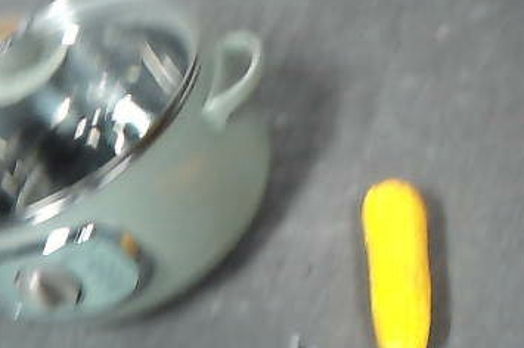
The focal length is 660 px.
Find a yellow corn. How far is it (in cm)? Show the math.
Position in the image: (394, 208)
Edge pixels: (369, 277), (428, 271)
Size in pixels = sqrt((428 - 369)^2 + (277 - 271)^2) = 59 px
True size: about 3.6 cm
Distance = focal length * true size / size in pixels = 660 * 3.6 / 59 = 40.3 cm
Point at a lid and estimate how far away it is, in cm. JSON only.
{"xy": [89, 102], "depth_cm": 55.9}
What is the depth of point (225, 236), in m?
0.474
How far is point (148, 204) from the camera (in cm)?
41.9
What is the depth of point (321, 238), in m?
0.484
